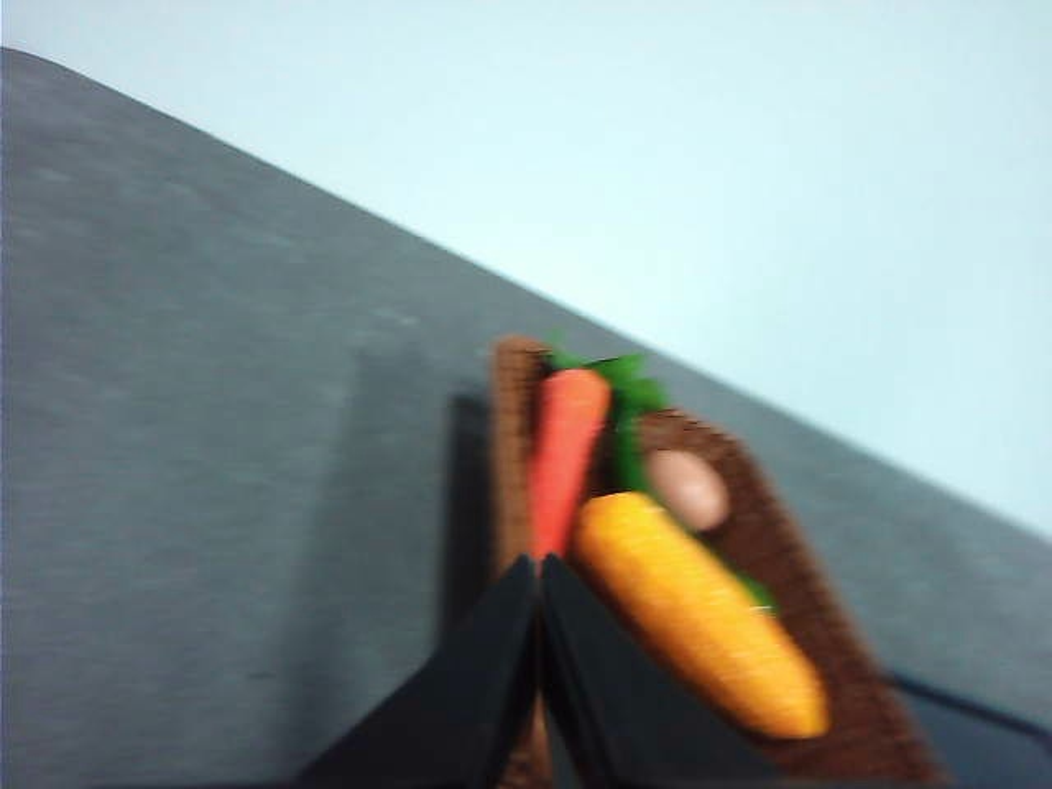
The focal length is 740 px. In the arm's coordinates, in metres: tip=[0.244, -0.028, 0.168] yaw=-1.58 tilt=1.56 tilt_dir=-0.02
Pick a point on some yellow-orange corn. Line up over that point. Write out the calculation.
Yellow-orange corn: pixel (701, 612)
Spot straight below the gripper: below the image
Offset right in the image ≈ 0.129 m
Offset up in the image ≈ 0.173 m
Image right, in the arm's axes = (cos(yaw), sin(yaw)) = (cos(-1.58), sin(-1.58)) = (-0.009, -1.000)
Image up, in the arm's axes = (-sin(yaw), cos(yaw)) = (1.000, -0.009)
Move = offset right · image right + offset up · image up = 0.129 · (-0.009, -1.000) + 0.173 · (1.000, -0.009) = (0.172, -0.131) m
Goal = tip + move = (0.244, -0.028) + (0.172, -0.131) = (0.416, -0.159) m
Distance to move = √(0.172² + (-0.131)²) = 0.216 m
Lined up before moving (within 0.02 m)? 0.216 ≥ 0.02, so no
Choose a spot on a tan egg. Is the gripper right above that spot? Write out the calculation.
Tan egg: pixel (687, 489)
Spot straight below the gripper: below the image
Offset right in the image ≈ 0.147 m
Offset up in the image ≈ 0.296 m
Image right, in the arm's axes = (cos(yaw), sin(yaw)) = (cos(-1.58), sin(-1.58)) = (-0.009, -1.000)
Image up, in the arm's axes = (-sin(yaw), cos(yaw)) = (1.000, -0.009)
Move = offset right · image right + offset up · image up = 0.147 · (-0.009, -1.000) + 0.296 · (1.000, -0.009) = (0.295, -0.150) m
Goal = tip + move = (0.244, -0.028) + (0.295, -0.150) = (0.539, -0.178) m
Distance to move = √(0.295² + (-0.150)²) = 0.331 m
Lined up (within 0.02 m)? 0.331 ≥ 0.02, so no
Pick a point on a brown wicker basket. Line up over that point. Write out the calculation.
Brown wicker basket: pixel (821, 650)
Spot straight below the gripper: below the image
Offset right in the image ≈ 0.205 m
Offset up in the image ≈ 0.195 m
Image right, in the arm's axes = (cos(yaw), sin(yaw)) = (cos(-1.58), sin(-1.58)) = (-0.009, -1.000)
Image up, in the arm's axes = (-sin(yaw), cos(yaw)) = (1.000, -0.009)
Move = offset right · image right + offset up · image up = 0.205 · (-0.009, -1.000) + 0.195 · (1.000, -0.009) = (0.193, -0.207) m
Goal = tip + move = (0.244, -0.028) + (0.193, -0.207) = (0.437, -0.235) m
Distance to move = √(0.193² + (-0.207)²) = 0.283 m
Lined up before moving (within 0.02 m)? 0.283 ≥ 0.02, so no
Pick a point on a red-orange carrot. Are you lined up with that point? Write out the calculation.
Red-orange carrot: pixel (562, 451)
Spot straight below the gripper: below the image
Offset right in the image ≈ 0.056 m
Offset up in the image ≈ 0.250 m
Image right, in the arm's axes = (cos(yaw), sin(yaw)) = (cos(-1.58), sin(-1.58)) = (-0.009, -1.000)
Image up, in the arm's axes = (-sin(yaw), cos(yaw)) = (1.000, -0.009)
Move = offset right · image right + offset up · image up = 0.056 · (-0.009, -1.000) + 0.250 · (1.000, -0.009) = (0.249, -0.058) m
Goal = tip + move = (0.244, -0.028) + (0.249, -0.058) = (0.493, -0.086) m
Distance to move = √(0.249² + (-0.058)²) = 0.256 m
Lined up (within 0.02 m)? 0.256 ≥ 0.02, so no
